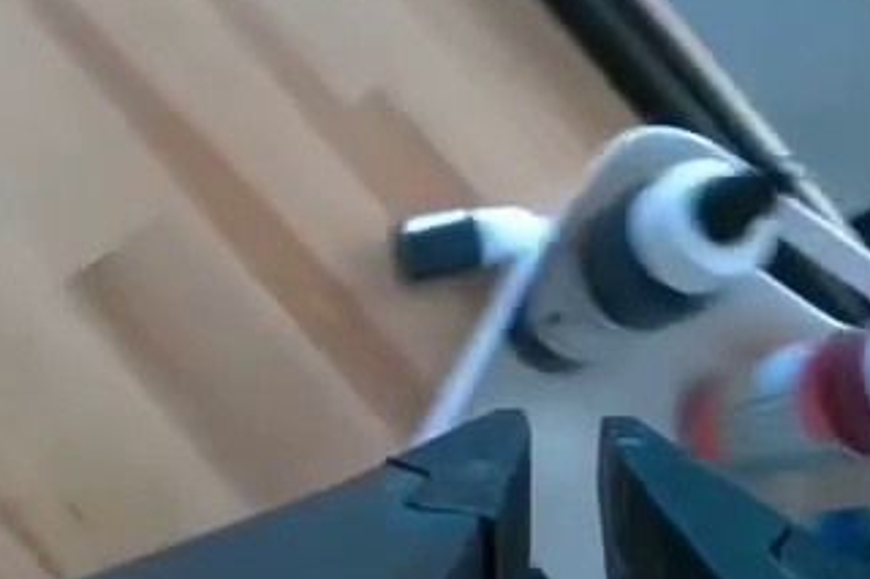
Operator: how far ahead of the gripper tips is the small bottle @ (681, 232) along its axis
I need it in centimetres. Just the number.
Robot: 8.6
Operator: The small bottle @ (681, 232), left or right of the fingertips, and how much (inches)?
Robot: right by 1.2
